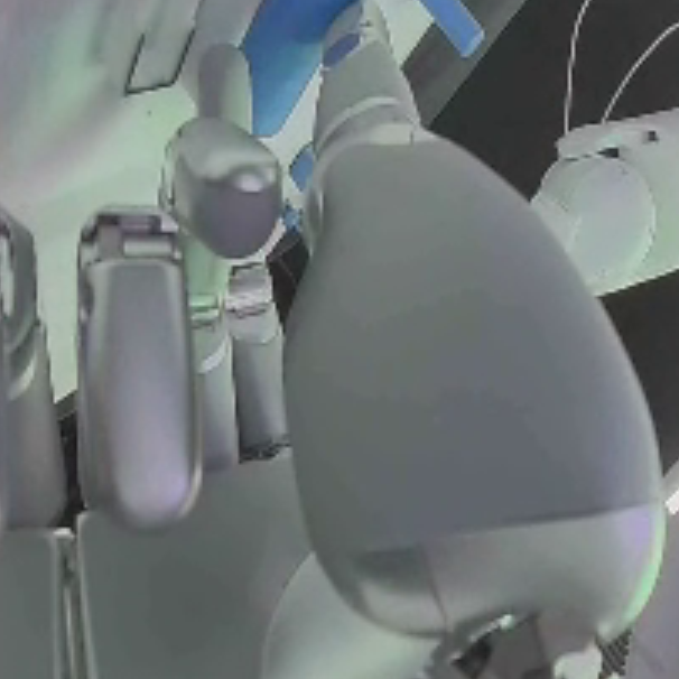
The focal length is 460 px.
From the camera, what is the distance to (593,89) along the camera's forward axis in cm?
57.2

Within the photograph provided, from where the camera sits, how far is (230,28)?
116 mm

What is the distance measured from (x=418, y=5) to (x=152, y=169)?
0.184m

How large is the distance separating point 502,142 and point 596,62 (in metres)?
0.178

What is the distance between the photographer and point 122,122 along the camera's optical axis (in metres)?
0.132

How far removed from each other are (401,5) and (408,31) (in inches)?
1.77

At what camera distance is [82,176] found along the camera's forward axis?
137mm

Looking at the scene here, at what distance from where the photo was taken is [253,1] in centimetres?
11.3

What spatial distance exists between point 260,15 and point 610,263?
0.302 m

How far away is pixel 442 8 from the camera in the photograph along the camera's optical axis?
7.91 inches

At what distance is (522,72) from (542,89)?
0.123 ft

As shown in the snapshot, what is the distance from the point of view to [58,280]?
0.178 meters

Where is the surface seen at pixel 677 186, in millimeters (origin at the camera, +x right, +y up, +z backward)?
(267, 78, -293)

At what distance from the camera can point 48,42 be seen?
84mm

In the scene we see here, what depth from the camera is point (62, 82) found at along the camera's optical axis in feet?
0.319

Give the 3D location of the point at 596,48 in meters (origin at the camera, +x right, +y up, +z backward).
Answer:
(0.391, 0.319, -0.550)

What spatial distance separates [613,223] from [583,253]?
0.030 m

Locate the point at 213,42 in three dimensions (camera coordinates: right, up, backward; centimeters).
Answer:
(-3.7, 6.8, -11.5)
